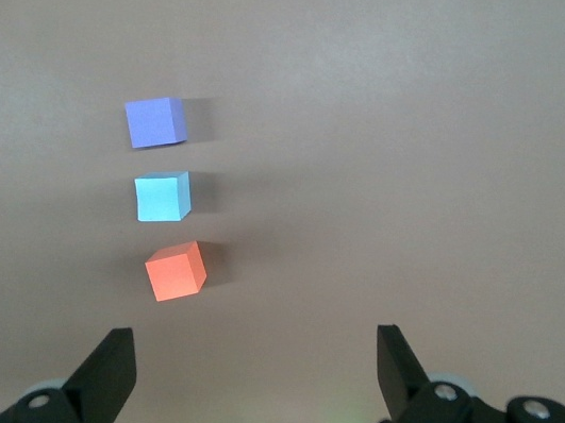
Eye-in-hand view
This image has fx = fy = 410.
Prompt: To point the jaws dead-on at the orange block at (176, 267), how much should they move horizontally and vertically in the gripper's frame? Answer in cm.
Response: The in-plane displacement from the gripper axis to the orange block at (176, 267) amounts to 13.6 cm left and 10.5 cm down.

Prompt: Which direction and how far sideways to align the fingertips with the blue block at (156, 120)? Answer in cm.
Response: Roughly 15.2 cm left for the blue block at (156, 120).

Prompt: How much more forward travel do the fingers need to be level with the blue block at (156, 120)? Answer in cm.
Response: Looks like 39.1 cm.

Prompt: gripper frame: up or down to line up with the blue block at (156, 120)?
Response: In gripper coordinates, pointing straight at the blue block at (156, 120) requires the gripper to move up.

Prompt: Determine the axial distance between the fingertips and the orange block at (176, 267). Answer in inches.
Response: 15.9 in in the pointing direction.

